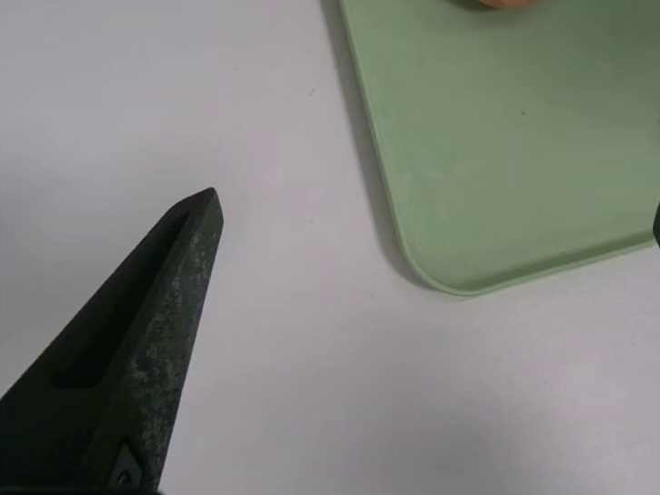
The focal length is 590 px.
As the crow flies, the surface at (187, 32) to the surface at (320, 406) is 0.190m.
The surface at (264, 239) appears at a camera distance of 0.282m.
The distance from the surface at (2, 54) to the surface at (264, 239) is 0.142m.
